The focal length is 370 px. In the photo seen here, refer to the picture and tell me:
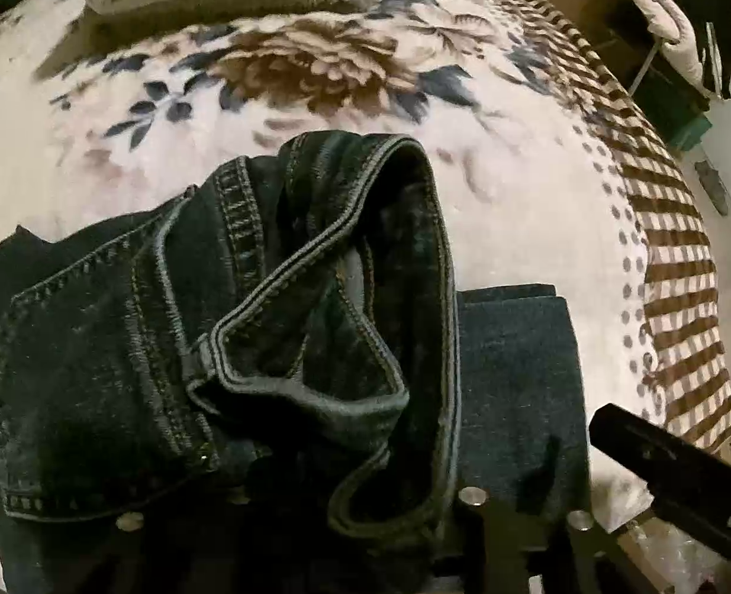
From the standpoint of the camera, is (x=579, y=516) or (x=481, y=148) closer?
(x=579, y=516)

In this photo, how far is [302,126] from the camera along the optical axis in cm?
19.6

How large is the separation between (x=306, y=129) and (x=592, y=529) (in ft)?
0.73

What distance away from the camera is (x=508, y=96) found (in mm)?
236

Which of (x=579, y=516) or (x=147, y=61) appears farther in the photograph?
(x=147, y=61)

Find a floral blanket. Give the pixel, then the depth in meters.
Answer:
(289, 66), 0.217 meters

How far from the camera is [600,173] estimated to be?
22.4cm

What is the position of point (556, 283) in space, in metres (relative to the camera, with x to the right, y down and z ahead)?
(0.113, -0.010, 0.194)

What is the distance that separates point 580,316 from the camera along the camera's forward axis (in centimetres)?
18.8

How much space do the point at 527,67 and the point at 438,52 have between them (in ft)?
0.29

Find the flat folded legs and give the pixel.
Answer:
(520,380)

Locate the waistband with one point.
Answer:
(390, 261)

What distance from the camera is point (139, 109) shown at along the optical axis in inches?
7.54

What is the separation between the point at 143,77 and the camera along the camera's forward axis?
0.20 metres

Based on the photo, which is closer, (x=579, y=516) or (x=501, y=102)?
(x=579, y=516)

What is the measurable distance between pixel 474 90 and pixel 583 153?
0.10 metres

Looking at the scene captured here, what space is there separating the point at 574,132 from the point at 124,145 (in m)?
0.33

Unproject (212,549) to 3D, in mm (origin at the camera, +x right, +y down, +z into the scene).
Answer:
(-30, 49, 53)

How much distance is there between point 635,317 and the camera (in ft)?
0.64

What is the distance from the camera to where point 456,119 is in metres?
0.21
